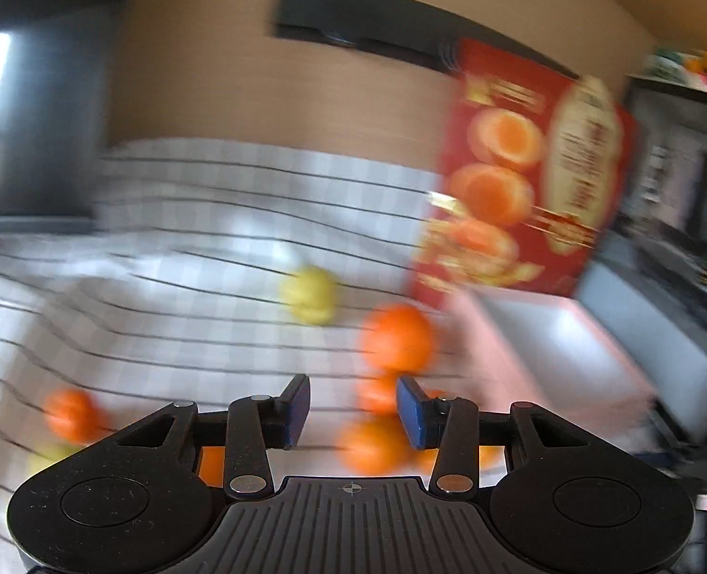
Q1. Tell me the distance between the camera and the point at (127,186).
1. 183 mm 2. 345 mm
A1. 2. 345 mm

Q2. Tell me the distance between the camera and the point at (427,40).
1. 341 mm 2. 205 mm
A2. 1. 341 mm

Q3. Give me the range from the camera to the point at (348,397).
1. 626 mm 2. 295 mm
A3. 2. 295 mm

